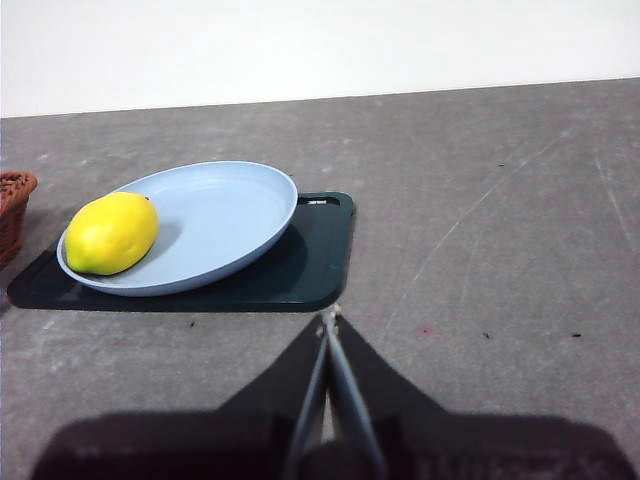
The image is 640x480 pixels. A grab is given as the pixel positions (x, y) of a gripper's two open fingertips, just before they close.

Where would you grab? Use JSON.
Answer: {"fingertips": [[51, 253], [166, 219]]}

